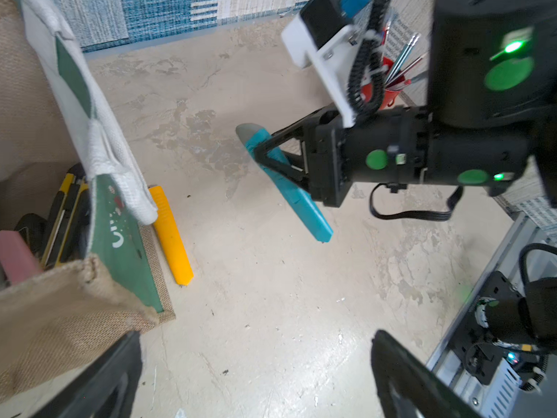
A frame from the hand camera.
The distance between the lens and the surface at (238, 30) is 21.5in.
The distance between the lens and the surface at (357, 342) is 14.8in.
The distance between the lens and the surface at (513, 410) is 16.5in.
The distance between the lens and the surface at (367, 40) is 6.7in.
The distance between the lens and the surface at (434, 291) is 18.0in.
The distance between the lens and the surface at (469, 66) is 5.0in.
